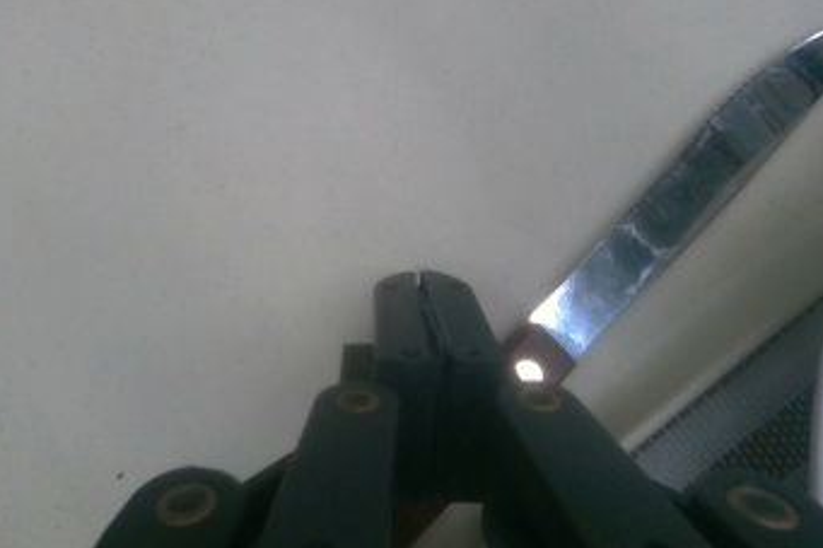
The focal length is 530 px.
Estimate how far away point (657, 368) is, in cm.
11.9
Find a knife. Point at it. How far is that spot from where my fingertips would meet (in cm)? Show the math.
Where the fingertips would meet: at (409, 308), depth: about 11.2 cm
Knife: at (691, 206), depth: about 12.3 cm
Forward = object depth - fingertip depth = 12.3 - 11.2 = 1.1 cm
Right of the fingertips: about 6.7 cm
Down from the fingertips: about -2.3 cm
Distance = sqrt(forward^2 + right^2 + down^2) = sqrt(1.1^2 + 6.7^2 + (-2.3)^2) = 7.2 cm
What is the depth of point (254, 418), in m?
0.119
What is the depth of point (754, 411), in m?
0.105
